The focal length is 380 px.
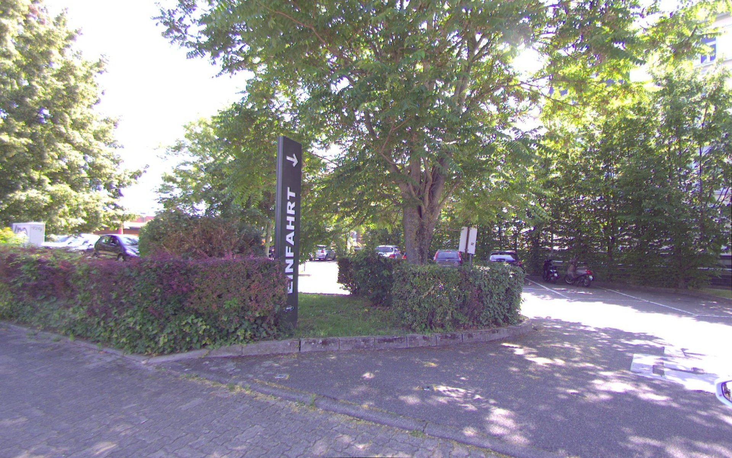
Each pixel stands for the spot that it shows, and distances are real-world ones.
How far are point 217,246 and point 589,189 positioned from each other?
15507 mm

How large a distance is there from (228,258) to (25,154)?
37.6 ft

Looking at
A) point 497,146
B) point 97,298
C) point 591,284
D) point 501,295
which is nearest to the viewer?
point 97,298

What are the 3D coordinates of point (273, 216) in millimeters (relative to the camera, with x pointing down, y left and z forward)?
(-218, 1440, 5671)

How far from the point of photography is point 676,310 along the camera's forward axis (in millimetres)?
10281

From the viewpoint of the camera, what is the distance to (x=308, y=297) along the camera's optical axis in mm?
9158

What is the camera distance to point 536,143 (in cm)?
572

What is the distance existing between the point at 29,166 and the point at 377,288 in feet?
46.8

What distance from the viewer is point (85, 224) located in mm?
14140

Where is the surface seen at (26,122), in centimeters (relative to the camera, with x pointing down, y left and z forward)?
(-356, 1161, 1271)

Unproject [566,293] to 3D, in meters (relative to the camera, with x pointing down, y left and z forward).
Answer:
(2.10, -6.99, 13.28)

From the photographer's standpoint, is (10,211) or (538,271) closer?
(10,211)

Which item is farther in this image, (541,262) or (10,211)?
(541,262)

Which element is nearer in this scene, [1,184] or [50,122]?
[1,184]

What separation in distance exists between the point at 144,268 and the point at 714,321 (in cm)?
1148

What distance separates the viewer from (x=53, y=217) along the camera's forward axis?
1154cm

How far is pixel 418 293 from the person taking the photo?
5547 millimetres

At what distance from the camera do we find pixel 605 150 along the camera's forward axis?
1600 centimetres

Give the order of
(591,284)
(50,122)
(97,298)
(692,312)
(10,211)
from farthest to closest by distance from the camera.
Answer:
(591,284) > (50,122) > (10,211) > (692,312) > (97,298)

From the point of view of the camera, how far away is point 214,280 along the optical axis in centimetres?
445

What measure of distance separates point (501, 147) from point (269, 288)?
156 inches

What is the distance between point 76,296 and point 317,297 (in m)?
5.03

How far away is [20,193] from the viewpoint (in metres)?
11.3
